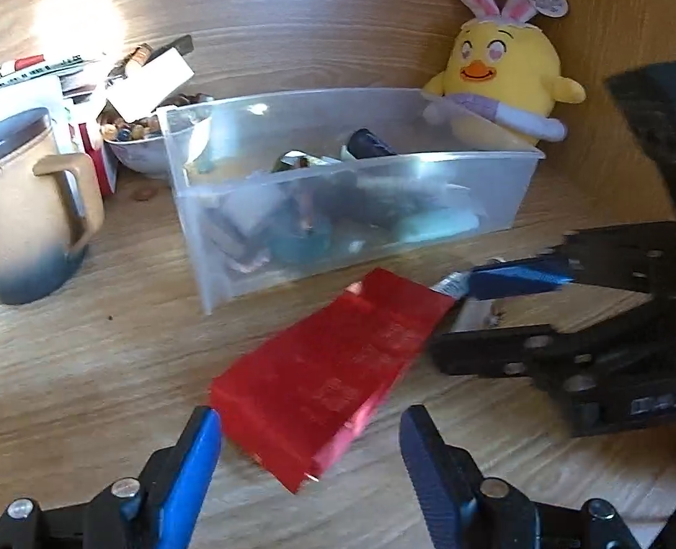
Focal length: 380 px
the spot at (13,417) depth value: 14 cm
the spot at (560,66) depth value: 37 cm
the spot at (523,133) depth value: 35 cm
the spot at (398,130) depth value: 37 cm
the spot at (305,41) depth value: 37 cm
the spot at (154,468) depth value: 8 cm
